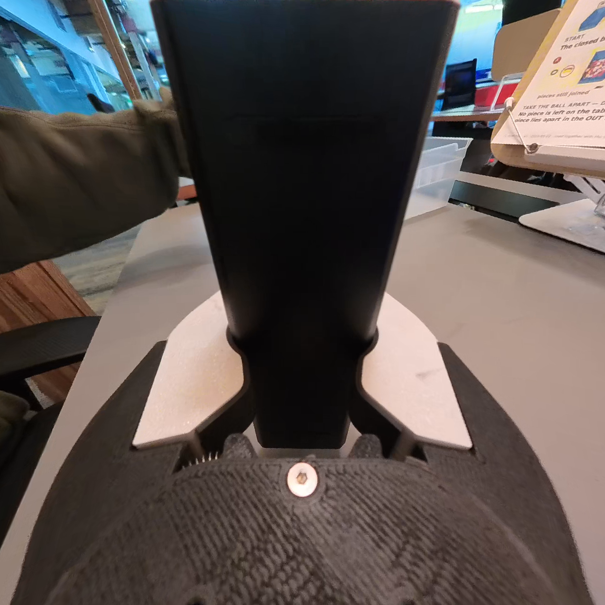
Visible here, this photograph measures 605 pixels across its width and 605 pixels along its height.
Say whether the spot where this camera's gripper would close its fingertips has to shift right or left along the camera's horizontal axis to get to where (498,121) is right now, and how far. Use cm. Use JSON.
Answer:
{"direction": "right", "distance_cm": 25.7}

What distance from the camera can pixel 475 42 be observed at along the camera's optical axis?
14.715 ft

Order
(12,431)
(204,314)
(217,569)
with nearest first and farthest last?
(217,569) < (204,314) < (12,431)

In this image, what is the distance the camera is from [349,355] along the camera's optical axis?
0.09 metres

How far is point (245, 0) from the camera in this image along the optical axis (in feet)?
0.13

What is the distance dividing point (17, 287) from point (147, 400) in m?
0.86

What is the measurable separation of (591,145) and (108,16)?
5702 mm

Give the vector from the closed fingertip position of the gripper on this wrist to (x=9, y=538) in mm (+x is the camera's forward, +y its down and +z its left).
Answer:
(3, 145, 170)

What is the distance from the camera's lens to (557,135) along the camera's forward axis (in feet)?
0.88

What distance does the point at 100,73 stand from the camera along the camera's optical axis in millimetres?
4867

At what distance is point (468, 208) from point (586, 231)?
163 mm

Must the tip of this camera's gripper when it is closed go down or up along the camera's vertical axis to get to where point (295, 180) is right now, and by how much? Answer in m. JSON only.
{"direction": "up", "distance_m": 0.019}

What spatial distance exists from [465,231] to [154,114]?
43.4cm

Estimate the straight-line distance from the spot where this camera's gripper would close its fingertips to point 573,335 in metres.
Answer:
0.24

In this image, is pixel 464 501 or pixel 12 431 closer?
pixel 464 501

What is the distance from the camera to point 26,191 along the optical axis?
0.866ft

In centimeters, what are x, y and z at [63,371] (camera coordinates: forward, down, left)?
(75.2, 20.6, 70.7)

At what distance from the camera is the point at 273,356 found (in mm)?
89

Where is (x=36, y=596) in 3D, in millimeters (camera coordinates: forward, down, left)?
(40, 46, 42)

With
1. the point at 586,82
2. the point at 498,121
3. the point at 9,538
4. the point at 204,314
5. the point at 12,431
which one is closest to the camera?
the point at 204,314

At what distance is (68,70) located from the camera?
427.2cm

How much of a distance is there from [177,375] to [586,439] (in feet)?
0.75

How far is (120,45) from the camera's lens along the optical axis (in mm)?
3625

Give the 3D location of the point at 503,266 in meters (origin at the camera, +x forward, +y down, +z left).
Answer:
(0.297, -0.043, -0.235)

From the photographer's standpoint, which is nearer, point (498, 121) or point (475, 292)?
point (475, 292)

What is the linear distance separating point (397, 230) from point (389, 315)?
4.7 cm

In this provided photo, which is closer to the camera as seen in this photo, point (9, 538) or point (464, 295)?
point (9, 538)
